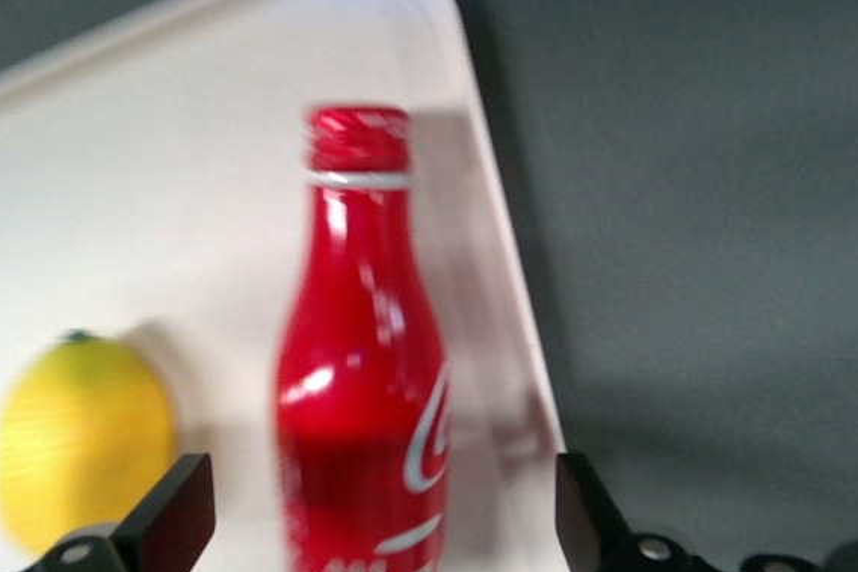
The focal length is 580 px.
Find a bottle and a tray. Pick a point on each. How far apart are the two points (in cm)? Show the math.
Bottle: at (363, 381), depth ≈ 14.8 cm
Tray: at (114, 184), depth ≈ 21.2 cm
Offset in the image plane ≈ 11.3 cm
Depth offset = 21.2 − 14.8 = 6.4 cm
Distance = √(offset in the image plane² + depth offset²) = √(11.3² + 6.4²) = 13.0 cm
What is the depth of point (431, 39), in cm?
17.3
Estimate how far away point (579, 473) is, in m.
0.127
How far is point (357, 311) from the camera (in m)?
0.149
